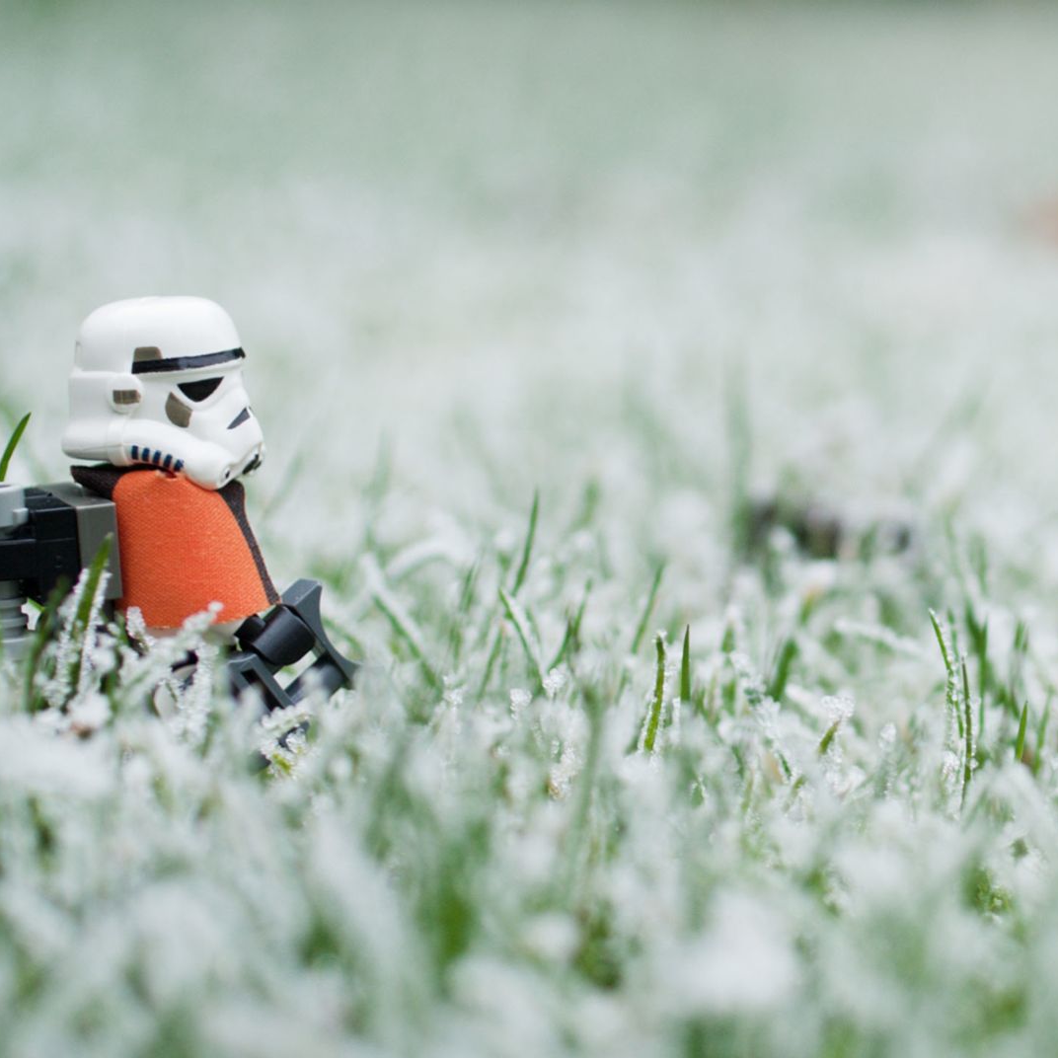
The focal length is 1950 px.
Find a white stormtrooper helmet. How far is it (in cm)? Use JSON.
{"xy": [163, 391], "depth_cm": 13.1}
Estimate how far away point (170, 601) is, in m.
0.132
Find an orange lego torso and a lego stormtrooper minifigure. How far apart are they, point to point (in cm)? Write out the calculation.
Orange lego torso: at (182, 547), depth: about 13.2 cm
Lego stormtrooper minifigure: at (154, 497), depth: about 13.1 cm
Offset in the image plane: about 0.4 cm
Depth offset = 13.2 - 13.1 = 0.1 cm
Total distance = sqrt(offset in the image plane^2 + depth offset^2) = sqrt(0.4^2 + 0.1^2) = 0.4 cm
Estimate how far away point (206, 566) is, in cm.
13.2
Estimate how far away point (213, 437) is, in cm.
13.3
